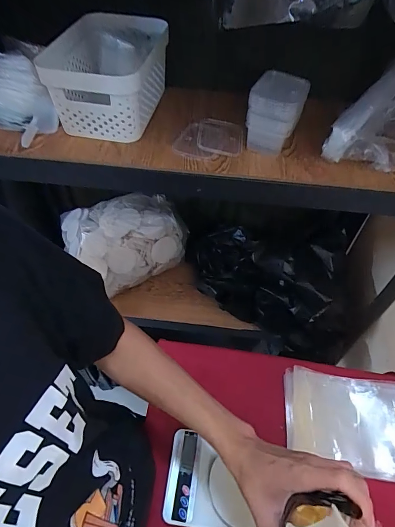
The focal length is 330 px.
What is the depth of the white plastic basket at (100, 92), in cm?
62.4
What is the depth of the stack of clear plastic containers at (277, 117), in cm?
58.8
